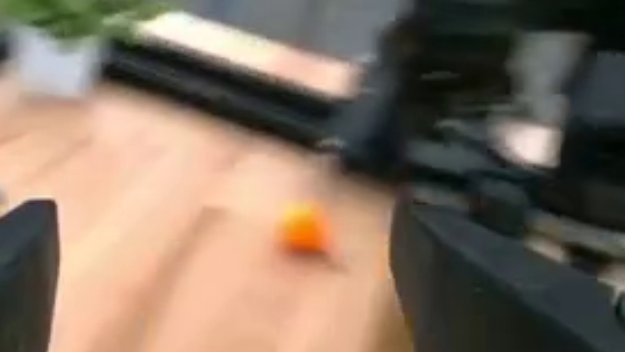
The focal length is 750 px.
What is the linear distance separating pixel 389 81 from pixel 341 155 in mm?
72

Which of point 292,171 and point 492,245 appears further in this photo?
point 292,171

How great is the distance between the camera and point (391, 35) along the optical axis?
1.970 feet

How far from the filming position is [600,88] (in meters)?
0.35

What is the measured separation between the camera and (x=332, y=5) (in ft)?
11.01

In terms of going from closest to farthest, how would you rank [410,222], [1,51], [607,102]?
[410,222] → [607,102] → [1,51]

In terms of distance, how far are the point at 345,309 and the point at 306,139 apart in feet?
0.62

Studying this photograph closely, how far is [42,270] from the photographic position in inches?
3.62

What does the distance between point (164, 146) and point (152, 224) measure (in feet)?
0.34

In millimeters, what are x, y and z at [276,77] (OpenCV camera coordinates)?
(-35, -93, 705)

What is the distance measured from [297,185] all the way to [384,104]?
0.326 feet

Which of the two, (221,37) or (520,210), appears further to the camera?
(221,37)

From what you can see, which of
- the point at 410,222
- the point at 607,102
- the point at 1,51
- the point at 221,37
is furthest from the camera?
the point at 221,37

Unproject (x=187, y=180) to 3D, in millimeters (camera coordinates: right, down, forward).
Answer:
(-97, 4, 572)

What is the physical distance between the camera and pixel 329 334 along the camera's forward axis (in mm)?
477

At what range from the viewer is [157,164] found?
580mm

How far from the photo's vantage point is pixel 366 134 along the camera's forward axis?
0.63m

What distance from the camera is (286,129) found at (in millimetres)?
647

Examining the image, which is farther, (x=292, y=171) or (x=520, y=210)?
(x=292, y=171)

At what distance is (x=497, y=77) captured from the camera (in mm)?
583

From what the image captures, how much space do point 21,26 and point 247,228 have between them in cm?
23.8

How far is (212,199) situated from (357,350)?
159mm

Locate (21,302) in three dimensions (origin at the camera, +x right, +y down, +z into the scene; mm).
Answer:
(-34, 15, 83)
